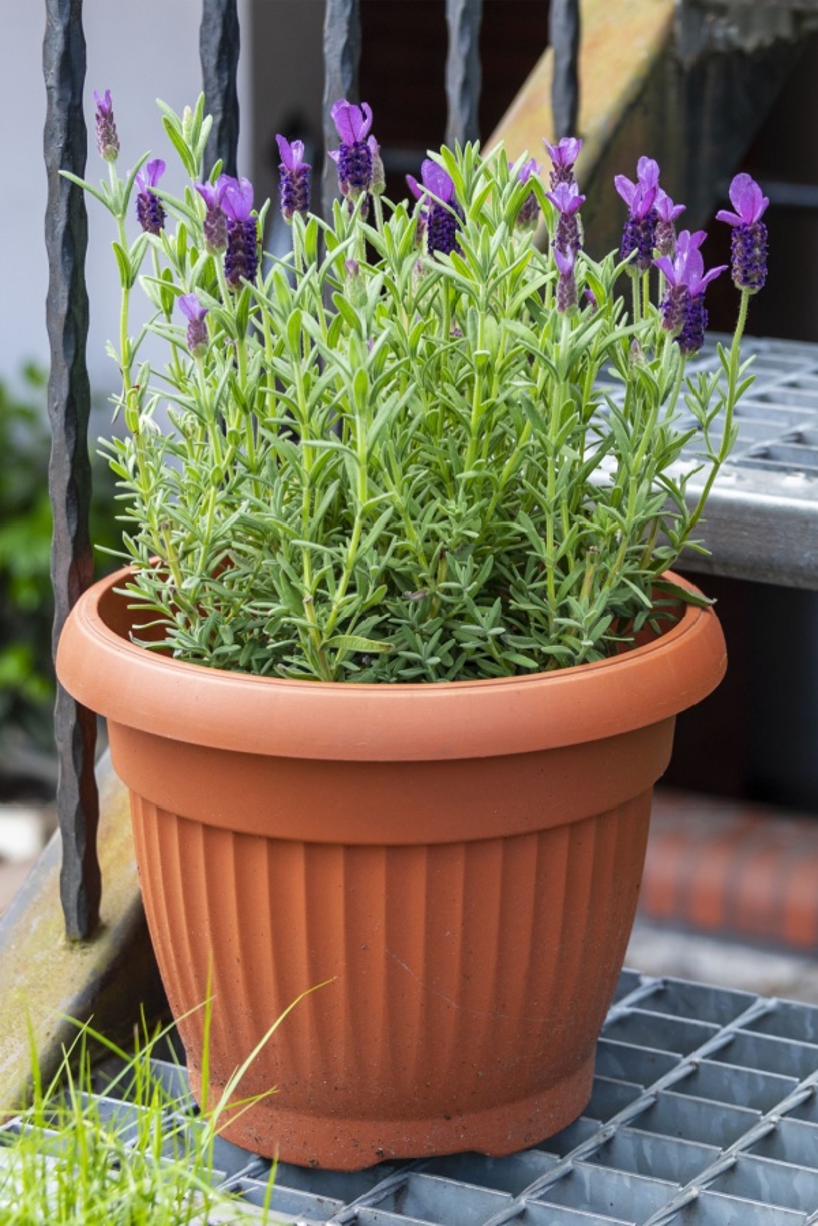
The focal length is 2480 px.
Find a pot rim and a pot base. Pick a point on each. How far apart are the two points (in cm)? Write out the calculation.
Pot rim: pixel (383, 704), depth ≈ 105.1 cm
Pot base: pixel (401, 1134), depth ≈ 113.1 cm
Offset across the image ≈ 19.9 cm
Depth offset = 113.1 - 105.1 = 8.0 cm
Distance = √(offset across the image² + depth offset²) = √(19.9² + 8.0²) = 21.4 cm
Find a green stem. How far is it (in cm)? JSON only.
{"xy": [728, 416], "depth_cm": 112.6}
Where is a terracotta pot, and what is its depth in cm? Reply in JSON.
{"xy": [390, 877], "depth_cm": 108.2}
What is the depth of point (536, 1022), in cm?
112.2
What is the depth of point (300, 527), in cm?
111.1
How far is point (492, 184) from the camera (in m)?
1.116
